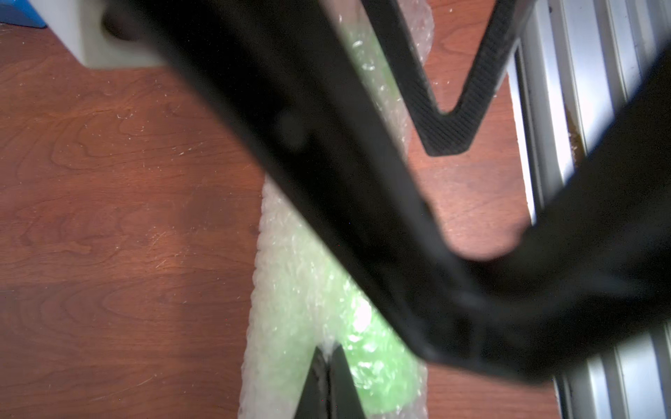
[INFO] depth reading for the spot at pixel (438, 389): 160 mm
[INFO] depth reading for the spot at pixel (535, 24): 178 mm
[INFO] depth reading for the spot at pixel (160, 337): 188 mm
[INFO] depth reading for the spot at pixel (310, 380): 72 mm
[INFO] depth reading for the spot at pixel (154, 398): 184 mm
